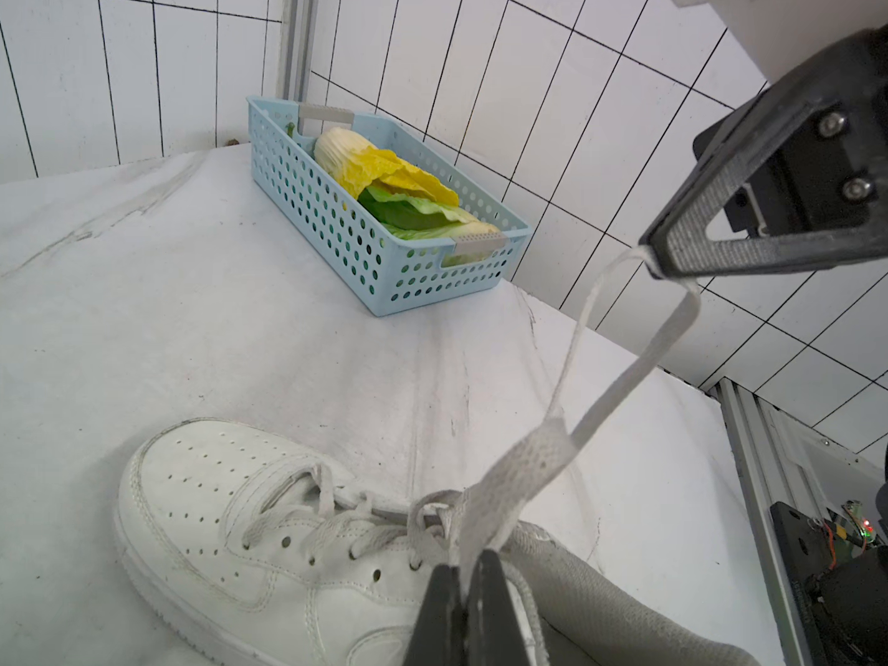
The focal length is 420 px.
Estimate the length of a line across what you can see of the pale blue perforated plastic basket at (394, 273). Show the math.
Physical size ≈ 30.3 cm
Edges: (248, 111), (478, 290)
Size in pixels = √((478 - 248)² + (290 - 111)²) = 291 px
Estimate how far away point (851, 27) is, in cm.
13.1
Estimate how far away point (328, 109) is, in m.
0.506
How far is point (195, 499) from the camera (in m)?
0.172
